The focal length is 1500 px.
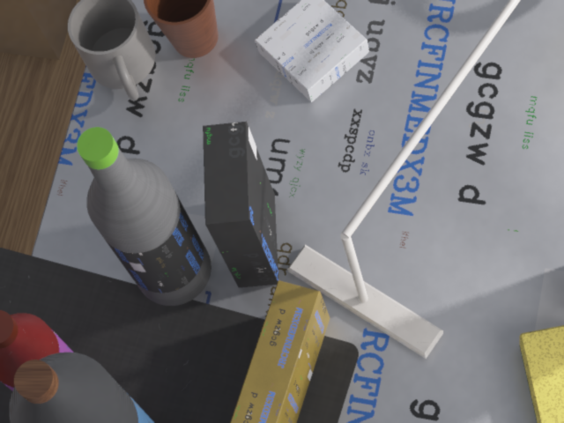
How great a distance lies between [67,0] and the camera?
2670mm

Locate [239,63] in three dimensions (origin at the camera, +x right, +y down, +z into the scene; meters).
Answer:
(-0.044, -0.153, 1.553)

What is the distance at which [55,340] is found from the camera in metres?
1.330

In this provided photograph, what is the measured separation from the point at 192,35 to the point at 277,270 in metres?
0.254

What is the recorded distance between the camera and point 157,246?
1324 mm

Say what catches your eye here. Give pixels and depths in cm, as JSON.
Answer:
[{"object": "bottle", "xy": [144, 222], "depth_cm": 128.4}, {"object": "box", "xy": [240, 204], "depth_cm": 130.5}]

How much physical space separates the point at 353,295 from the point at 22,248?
48.51 inches

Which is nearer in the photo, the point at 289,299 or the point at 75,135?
the point at 289,299

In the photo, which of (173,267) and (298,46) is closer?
(173,267)

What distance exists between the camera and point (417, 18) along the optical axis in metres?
1.543

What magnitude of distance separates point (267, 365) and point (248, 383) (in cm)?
2.4

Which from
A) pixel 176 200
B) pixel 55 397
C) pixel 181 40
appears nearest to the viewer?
pixel 55 397

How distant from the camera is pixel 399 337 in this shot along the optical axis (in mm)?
1407

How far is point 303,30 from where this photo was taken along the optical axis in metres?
1.525

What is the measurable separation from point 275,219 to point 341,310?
115mm

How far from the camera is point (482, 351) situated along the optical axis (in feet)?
4.604

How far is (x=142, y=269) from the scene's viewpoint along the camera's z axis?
4.482 feet

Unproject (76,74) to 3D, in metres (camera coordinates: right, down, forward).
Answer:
(-0.365, -0.243, 2.662)
